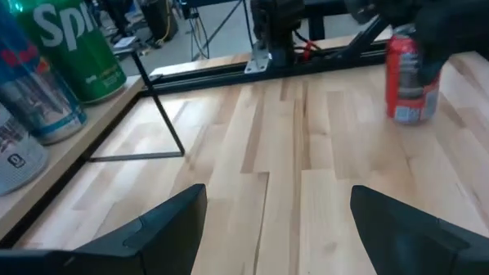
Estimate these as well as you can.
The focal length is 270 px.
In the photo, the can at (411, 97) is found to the right of the gripper.
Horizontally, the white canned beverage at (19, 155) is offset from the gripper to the left.
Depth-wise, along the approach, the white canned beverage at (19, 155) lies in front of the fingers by 98 mm.
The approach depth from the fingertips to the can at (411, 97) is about 259 mm.
